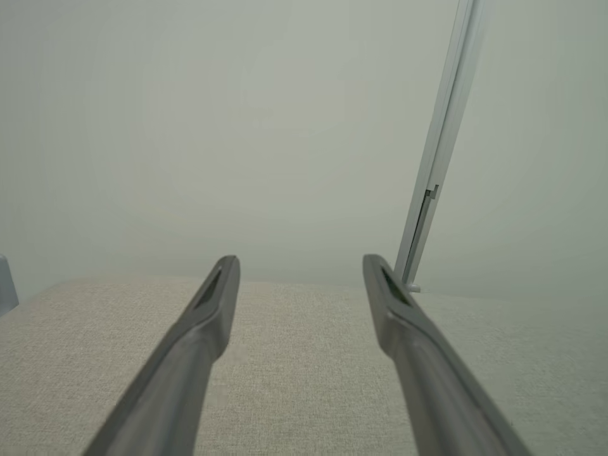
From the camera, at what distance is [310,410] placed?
258 millimetres

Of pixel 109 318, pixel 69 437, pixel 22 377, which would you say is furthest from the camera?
pixel 109 318

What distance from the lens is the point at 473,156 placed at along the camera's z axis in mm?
727

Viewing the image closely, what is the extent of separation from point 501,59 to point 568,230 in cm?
47.6

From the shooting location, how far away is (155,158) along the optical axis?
66.6 cm

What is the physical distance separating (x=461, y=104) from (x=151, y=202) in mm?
723

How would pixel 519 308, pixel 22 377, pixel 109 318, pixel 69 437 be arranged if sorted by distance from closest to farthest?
pixel 69 437, pixel 22 377, pixel 109 318, pixel 519 308

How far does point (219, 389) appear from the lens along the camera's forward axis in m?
0.27

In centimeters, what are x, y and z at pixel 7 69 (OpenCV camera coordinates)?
(-56.2, -30.1, 58.3)

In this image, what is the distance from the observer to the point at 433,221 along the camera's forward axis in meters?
0.77

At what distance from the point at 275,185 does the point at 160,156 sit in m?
0.25

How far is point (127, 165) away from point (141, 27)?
0.865ft

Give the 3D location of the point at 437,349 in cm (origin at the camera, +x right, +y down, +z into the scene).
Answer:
(3.0, 2.7, 6.8)

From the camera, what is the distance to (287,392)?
0.895 ft

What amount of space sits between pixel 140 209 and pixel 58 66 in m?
0.30

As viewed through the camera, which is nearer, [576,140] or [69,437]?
[69,437]

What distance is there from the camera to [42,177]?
2.153 ft

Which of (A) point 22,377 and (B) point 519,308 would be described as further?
(B) point 519,308

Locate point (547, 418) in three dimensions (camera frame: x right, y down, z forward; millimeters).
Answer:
(229, 179, 270)

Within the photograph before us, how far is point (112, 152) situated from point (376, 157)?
1.858 feet

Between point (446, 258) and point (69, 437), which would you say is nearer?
point (69, 437)

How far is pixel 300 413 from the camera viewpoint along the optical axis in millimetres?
254

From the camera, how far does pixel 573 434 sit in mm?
254
